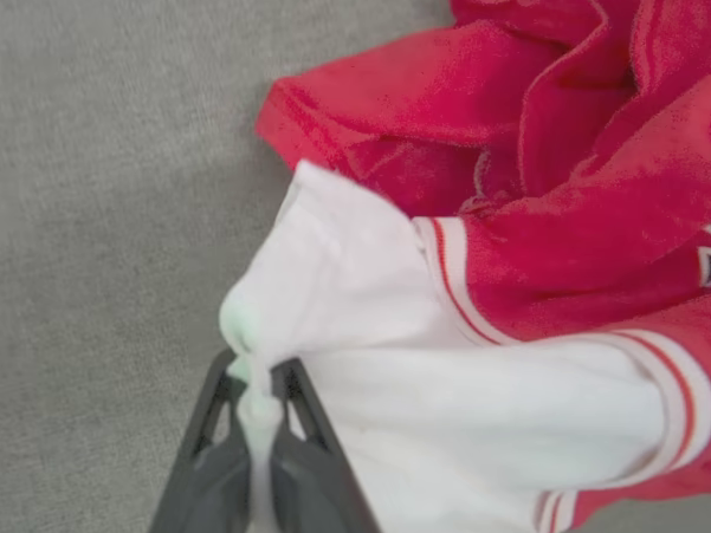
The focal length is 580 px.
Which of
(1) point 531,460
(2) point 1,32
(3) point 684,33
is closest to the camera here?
(1) point 531,460

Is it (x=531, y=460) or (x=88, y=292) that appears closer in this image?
(x=531, y=460)

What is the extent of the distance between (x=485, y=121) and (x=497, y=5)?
0.147 ft

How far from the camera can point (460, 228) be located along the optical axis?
0.628 ft

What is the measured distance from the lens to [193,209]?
0.22 meters

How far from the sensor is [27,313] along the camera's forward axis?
200 millimetres

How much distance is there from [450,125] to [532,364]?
0.12 meters

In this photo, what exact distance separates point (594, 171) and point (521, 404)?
93 mm

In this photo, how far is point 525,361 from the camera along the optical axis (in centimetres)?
11.8

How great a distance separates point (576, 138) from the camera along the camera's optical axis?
0.21 metres

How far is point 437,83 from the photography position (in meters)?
0.22

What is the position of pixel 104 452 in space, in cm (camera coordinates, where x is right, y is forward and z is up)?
(-9.1, 19.9, -6.8)

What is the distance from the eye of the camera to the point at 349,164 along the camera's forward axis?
0.22 m

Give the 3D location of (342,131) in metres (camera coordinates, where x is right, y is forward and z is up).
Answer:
(-0.006, 0.216, 0.050)

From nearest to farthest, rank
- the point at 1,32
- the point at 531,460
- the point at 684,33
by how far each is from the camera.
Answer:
the point at 531,460 → the point at 684,33 → the point at 1,32

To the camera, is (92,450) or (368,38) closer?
(92,450)

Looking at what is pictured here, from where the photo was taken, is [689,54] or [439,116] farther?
[439,116]

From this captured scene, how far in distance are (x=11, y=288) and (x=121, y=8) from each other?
12.4 cm

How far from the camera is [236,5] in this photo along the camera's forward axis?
0.24 metres

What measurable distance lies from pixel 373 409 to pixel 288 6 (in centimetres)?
19.4

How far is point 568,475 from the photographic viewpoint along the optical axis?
12.8cm

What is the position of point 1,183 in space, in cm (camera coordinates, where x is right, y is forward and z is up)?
(-13.7, 20.6, 3.3)
